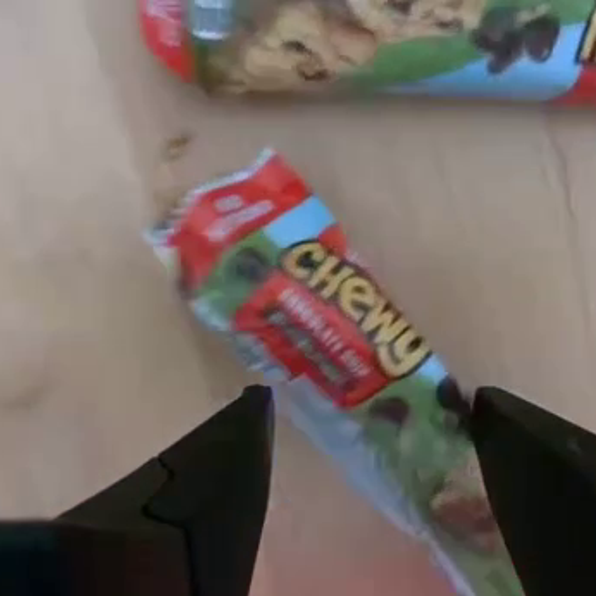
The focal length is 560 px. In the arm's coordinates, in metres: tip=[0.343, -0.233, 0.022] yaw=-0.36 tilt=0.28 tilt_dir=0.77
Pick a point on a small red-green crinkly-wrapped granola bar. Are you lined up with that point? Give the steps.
Small red-green crinkly-wrapped granola bar: pixel (328, 345)
Where the gripper would land: (373, 404)
Gap right in the picture ≈ -0.009 m
Gap up in the picture ≈ 0.013 m
Picture right, in the arm's axes = (cos(yaw), sin(yaw)) = (cos(-0.36), sin(-0.36)) = (0.936, -0.352)
Picture up, in the arm's axes = (-sin(yaw), cos(yaw)) = (0.352, 0.936)
Move = gap right × picture right + gap up × picture up = -0.009 × (0.936, -0.352) + 0.013 × (0.352, 0.936) = (-0.004, 0.015) m
Goal = tip + move = (0.343, -0.233) + (-0.004, 0.015) = (0.339, -0.218) m
Length of the move = √((-0.004)² + 0.015²) = 0.016 m
Lined up (within 0.02 m)? 0.016 < 0.02, so yes
